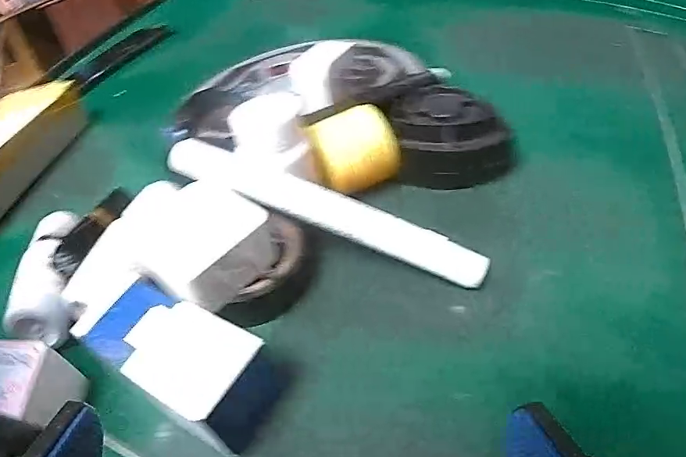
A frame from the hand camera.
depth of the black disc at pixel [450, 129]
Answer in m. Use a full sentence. The distance between the lens and the black disc at pixel [450, 129] is 0.22 m.
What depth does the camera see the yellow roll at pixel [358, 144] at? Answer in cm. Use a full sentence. In camera coordinates, the yellow roll at pixel [358, 144] has a depth of 22 cm.
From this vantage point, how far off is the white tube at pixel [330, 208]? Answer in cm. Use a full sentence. In camera coordinates, the white tube at pixel [330, 208] has a depth of 20 cm.
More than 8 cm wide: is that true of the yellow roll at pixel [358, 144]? nope
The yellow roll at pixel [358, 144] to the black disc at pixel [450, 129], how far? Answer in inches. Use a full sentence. The direct distance between the yellow roll at pixel [358, 144] and the black disc at pixel [450, 129] works out to 2 in.
